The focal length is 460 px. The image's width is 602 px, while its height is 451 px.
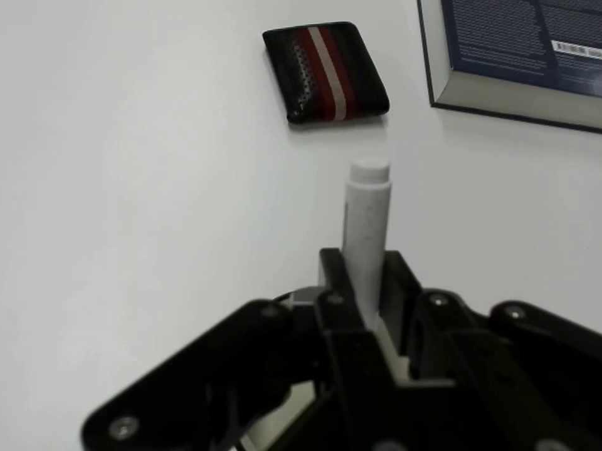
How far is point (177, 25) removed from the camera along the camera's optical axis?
0.42m

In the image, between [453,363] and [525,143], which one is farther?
[525,143]

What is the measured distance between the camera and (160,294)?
12.01 inches

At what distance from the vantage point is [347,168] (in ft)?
1.26

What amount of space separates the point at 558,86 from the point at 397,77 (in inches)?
5.47

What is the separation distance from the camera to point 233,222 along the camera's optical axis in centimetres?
34.1

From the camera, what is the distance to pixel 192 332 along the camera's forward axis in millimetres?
298

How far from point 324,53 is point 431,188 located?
0.15 m

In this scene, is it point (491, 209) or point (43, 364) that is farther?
point (491, 209)

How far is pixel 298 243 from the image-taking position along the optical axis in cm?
34.4

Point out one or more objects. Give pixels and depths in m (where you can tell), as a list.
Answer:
- white marker [367, 219]: 0.154 m
- thick blue book [547, 93]: 0.423 m
- dark wallet [323, 76]: 0.392 m
- mug [285, 410]

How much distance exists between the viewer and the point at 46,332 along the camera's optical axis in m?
0.28

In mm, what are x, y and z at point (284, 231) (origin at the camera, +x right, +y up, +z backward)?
(-13, -5, -346)

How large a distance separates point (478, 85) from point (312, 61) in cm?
14.9

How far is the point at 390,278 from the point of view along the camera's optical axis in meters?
0.15

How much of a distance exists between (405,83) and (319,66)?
97 mm

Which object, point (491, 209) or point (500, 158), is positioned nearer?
point (491, 209)

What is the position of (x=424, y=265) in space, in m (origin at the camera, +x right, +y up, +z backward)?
(0.094, -0.031, -0.358)
